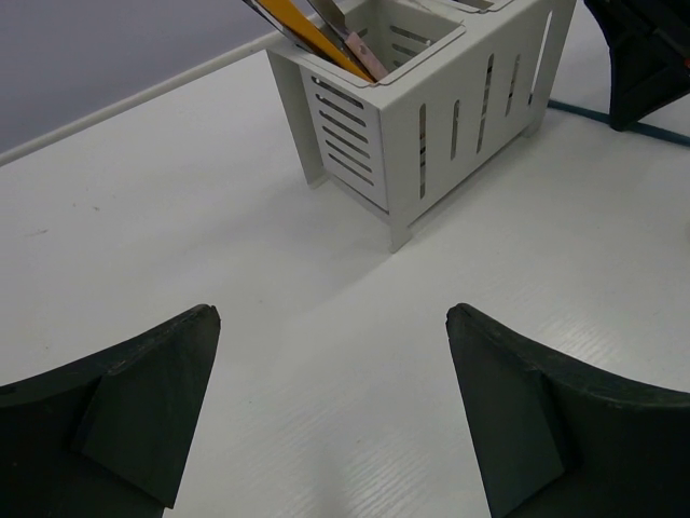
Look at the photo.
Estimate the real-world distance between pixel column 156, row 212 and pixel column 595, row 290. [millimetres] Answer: Approximately 362 millimetres
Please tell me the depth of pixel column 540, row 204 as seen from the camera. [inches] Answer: Approximately 12.9 inches
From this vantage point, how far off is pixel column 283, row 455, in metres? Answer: Approximately 0.253 metres
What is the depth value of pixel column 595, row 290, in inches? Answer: Approximately 11.1 inches
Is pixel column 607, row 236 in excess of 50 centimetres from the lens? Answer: No
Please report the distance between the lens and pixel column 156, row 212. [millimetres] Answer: Approximately 383 millimetres
